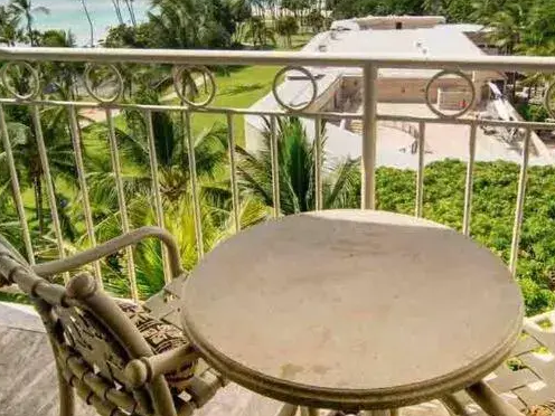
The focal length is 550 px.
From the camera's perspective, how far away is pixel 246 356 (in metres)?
1.00

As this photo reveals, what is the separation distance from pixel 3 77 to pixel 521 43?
36.1 metres

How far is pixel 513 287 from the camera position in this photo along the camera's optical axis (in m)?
1.13

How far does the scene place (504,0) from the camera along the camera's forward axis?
38.7 m

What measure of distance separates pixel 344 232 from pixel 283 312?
355mm

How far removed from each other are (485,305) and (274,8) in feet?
174

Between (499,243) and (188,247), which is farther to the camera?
(499,243)

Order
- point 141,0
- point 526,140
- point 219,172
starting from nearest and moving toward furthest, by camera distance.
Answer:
point 526,140 → point 219,172 → point 141,0

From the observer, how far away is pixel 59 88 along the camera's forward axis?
17.9 metres

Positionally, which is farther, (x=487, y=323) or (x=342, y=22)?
(x=342, y=22)

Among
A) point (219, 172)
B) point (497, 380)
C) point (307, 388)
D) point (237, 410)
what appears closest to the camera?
point (307, 388)

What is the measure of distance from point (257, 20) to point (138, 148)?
35.0 metres

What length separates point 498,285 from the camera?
1.13 m

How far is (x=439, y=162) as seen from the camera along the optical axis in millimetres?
19396

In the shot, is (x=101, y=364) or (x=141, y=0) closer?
(x=101, y=364)

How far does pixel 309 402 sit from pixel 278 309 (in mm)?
218

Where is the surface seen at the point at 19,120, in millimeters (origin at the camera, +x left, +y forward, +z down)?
(6577, 14739, -2330)

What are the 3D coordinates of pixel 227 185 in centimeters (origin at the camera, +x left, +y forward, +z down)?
(127, 1490, -66)

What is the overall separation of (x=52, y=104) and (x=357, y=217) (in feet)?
3.90

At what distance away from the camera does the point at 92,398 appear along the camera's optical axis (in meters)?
1.33

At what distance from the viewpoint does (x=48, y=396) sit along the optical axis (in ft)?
6.72

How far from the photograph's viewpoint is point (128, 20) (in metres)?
48.5

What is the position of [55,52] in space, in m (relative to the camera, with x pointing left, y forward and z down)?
(0.73, 1.86, -0.52)
